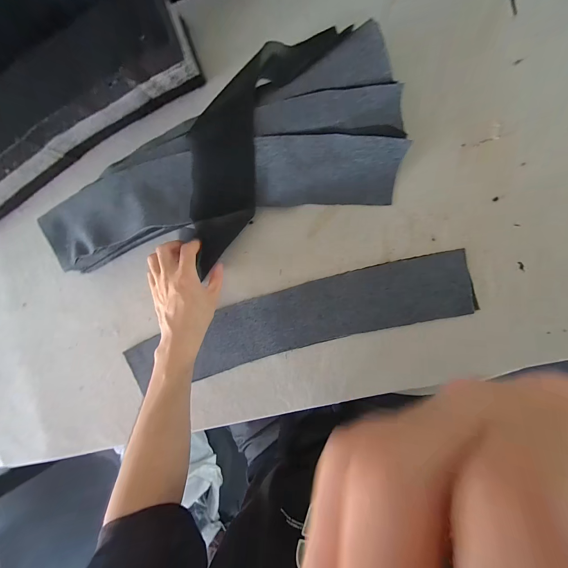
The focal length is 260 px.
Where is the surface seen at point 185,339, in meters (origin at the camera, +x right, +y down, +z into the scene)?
(-0.119, 0.067, 0.316)

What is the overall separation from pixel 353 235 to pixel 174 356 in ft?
0.917

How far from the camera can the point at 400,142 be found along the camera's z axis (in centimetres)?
31.4

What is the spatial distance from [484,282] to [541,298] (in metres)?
0.069

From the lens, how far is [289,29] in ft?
1.198

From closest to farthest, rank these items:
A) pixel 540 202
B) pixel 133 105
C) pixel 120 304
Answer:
pixel 540 202 → pixel 133 105 → pixel 120 304

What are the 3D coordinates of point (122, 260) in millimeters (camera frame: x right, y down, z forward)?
(-256, -36, 416)

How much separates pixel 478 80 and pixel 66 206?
1.914 ft

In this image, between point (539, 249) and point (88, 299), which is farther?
point (88, 299)

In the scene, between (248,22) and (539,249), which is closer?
(539,249)

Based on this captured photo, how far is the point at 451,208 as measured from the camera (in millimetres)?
346

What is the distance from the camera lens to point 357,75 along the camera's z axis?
30.4cm

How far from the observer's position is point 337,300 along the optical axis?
370mm

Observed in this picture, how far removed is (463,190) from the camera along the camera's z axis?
1.129 ft

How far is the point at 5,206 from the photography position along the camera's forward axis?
0.424 meters

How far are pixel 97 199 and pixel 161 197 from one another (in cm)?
10.1

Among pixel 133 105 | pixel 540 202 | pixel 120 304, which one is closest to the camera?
pixel 540 202

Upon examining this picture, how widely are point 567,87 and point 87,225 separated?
64.4cm

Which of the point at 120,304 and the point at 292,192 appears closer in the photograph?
the point at 292,192

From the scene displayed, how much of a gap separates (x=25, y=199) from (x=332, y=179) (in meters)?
0.495

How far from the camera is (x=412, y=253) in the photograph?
354mm

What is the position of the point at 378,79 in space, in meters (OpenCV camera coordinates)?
(0.111, -0.238, 0.305)

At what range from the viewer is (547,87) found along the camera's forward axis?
0.325 m
